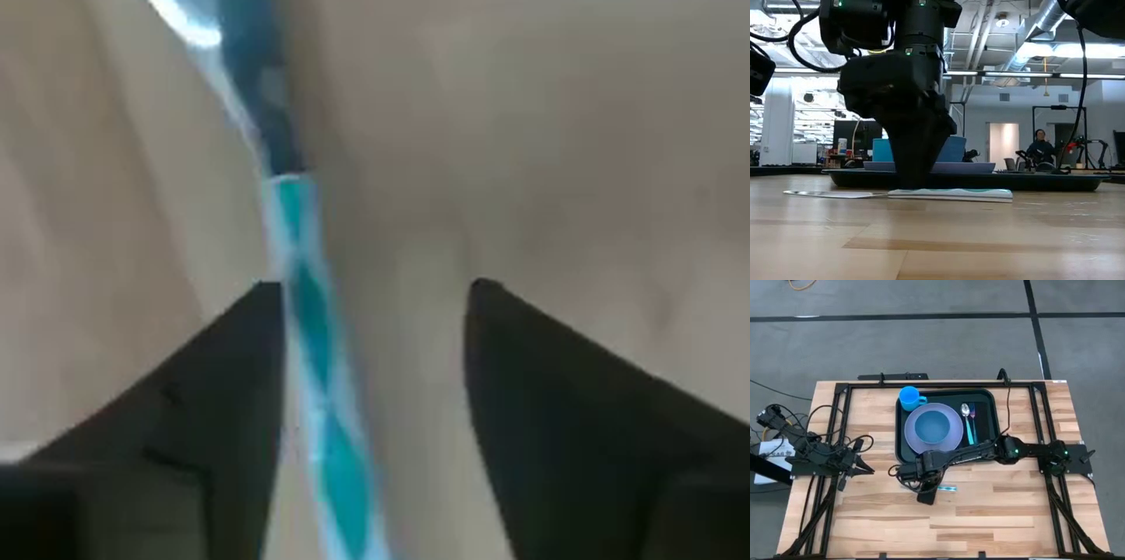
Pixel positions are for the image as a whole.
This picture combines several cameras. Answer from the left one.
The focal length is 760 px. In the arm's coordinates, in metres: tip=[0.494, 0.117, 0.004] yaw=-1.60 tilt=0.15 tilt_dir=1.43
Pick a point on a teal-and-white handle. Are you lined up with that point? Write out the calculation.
Teal-and-white handle: pixel (304, 281)
Going straight down, the gripper lands at: (378, 279)
Offset right in the picture ≈ -0.011 m
Offset up in the picture ≈ 0.000 m
Picture right, in the arm's axes = (cos(yaw), sin(yaw)) = (cos(-1.60), sin(-1.60)) = (-0.029, -1.000)
Picture up, in the arm's axes = (-sin(yaw), cos(yaw)) = (1.000, -0.029)
Move = offset right * picture right + offset up * picture up = -0.011 * (-0.029, -1.000) + 0.000 * (1.000, -0.029) = (0.000, 0.011) m
Goal = tip + move = (0.494, 0.117) + (0.000, 0.011) = (0.494, 0.128) m
Distance to move = sqrt(0.000^2 + 0.011^2) = 0.011 m
Lined up (within 0.02 m)? 0.011 < 0.02, so yes
